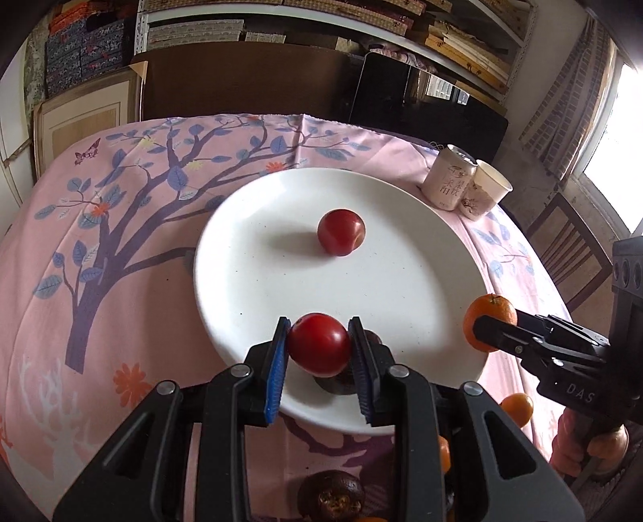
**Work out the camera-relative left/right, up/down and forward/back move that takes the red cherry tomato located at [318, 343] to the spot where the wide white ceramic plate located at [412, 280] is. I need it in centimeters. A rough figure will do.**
Right: 9 cm, up: 2 cm, forward: 13 cm

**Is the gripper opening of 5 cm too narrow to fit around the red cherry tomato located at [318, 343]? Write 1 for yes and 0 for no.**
0

